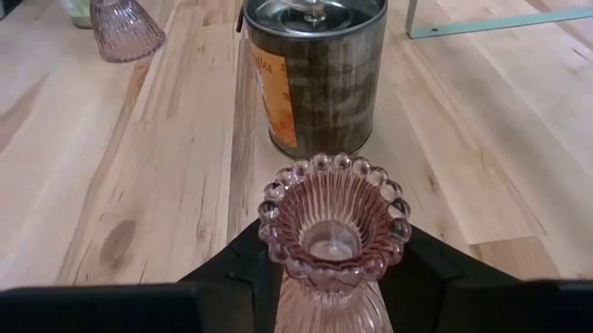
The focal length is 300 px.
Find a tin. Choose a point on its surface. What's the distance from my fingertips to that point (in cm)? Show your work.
Where the fingertips would meet: at (331, 218), depth ≈ 10.9 cm
Tin: at (316, 38), depth ≈ 13.6 cm
Ahead = object depth - fingertip depth = 13.6 - 10.9 = 2.7 cm
Right of the fingertips ≈ -0.4 cm
Down from the fingertips ≈ -7.7 cm
Distance = √(ahead² + right² + down²) = √(2.7² + (-0.4)² + (-7.7)²) = 8.2 cm
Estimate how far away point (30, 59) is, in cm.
31.8
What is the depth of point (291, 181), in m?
0.08
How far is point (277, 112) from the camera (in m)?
0.18
